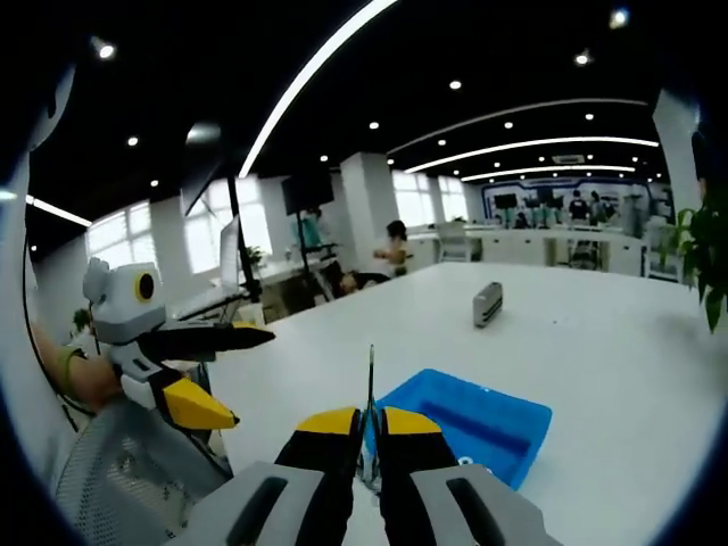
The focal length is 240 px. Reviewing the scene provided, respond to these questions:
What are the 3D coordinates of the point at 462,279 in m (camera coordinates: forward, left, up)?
(0.847, -0.356, 0.050)

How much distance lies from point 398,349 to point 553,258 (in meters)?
2.961

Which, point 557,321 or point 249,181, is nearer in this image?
point 557,321

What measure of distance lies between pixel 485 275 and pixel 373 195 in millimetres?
3567

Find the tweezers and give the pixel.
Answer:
(370, 375)

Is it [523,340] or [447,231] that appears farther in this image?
[447,231]

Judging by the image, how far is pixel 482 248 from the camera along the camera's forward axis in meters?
2.579

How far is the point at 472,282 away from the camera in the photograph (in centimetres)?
78.8

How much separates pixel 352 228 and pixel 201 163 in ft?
13.126

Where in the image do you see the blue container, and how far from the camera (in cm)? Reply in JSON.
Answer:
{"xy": [466, 422], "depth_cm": 23.0}

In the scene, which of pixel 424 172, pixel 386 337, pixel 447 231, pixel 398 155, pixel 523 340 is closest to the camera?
pixel 523 340

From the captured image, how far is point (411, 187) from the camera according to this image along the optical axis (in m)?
5.430

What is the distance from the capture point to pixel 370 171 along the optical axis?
390.1cm

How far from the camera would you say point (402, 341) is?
47.2cm

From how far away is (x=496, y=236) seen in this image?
2381 mm

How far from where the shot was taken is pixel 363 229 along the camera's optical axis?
423.8 cm

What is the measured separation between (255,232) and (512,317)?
444.9 centimetres

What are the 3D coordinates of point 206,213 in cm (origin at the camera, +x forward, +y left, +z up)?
(343.2, 286.5, 142.0)

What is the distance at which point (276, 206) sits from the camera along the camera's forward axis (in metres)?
4.231
